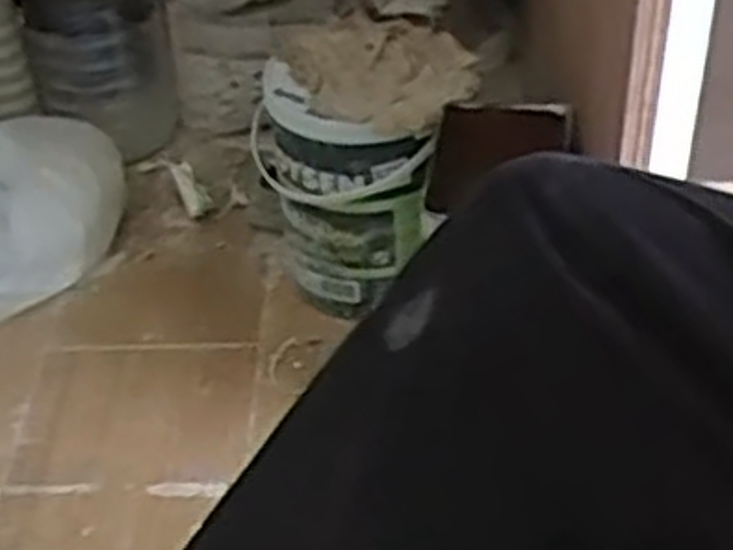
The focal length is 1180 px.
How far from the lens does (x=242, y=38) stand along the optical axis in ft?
4.373

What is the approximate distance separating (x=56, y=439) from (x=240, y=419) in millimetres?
159

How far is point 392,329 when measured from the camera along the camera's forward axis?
51.8 centimetres

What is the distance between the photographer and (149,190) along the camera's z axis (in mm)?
1339

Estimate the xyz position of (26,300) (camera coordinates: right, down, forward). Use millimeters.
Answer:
(-329, 25, 1150)

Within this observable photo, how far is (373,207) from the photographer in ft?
3.440

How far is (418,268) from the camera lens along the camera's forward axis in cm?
50.3

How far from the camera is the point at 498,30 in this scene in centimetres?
140.5

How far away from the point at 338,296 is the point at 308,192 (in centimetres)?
12.3

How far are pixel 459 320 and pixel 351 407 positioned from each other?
2.87 inches

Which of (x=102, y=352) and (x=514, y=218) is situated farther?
(x=102, y=352)

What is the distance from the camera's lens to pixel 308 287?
113.8 cm

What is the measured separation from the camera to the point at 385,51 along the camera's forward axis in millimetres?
1045

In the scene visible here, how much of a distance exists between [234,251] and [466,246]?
77.2 centimetres

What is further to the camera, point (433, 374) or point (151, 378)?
point (151, 378)

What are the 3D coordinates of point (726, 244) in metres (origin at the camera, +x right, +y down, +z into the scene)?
(0.148, -0.012, 0.488)

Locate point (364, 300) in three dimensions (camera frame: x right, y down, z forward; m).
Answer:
(-0.002, 0.024, 1.120)

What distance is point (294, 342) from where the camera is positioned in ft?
3.597

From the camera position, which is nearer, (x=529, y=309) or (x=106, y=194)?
(x=529, y=309)

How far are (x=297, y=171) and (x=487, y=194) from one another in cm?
59.2

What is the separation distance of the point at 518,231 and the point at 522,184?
0.018 meters
